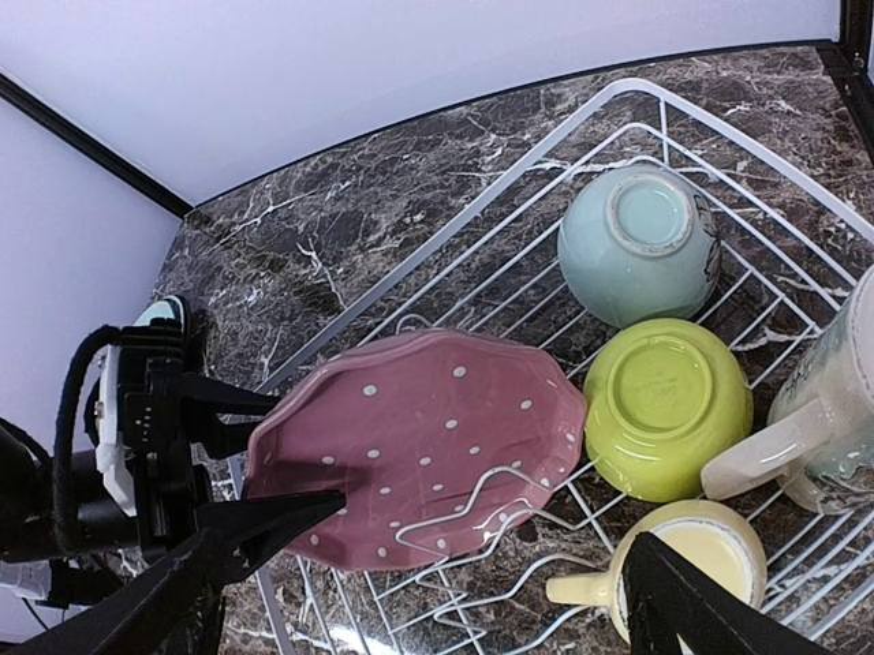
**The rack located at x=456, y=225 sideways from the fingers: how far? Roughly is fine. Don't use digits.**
right: one inch

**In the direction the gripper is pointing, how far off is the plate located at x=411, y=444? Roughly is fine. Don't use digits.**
five inches

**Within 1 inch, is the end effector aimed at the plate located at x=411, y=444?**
no

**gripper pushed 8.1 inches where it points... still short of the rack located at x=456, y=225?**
yes

